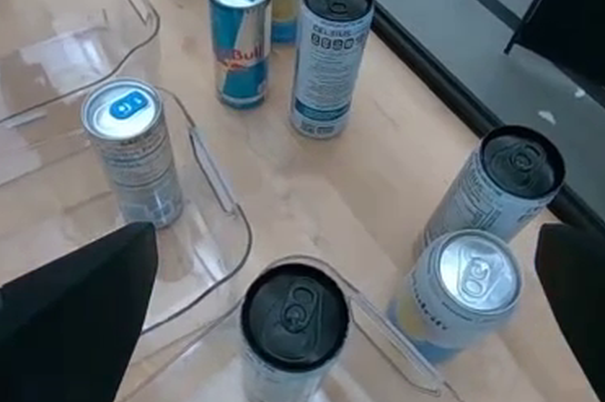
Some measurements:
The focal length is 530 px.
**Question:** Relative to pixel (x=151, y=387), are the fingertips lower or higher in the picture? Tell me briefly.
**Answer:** In the picture, the fingertips appear higher than pixel (x=151, y=387).

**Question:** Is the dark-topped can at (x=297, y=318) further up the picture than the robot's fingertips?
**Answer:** No.

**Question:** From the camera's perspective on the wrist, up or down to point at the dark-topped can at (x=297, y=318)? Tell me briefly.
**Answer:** In the picture, down.

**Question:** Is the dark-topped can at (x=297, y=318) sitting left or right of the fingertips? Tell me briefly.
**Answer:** It's left for the dark-topped can at (x=297, y=318).

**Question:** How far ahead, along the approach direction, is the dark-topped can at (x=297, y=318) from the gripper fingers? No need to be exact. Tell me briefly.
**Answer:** Estimated 12 centimetres.

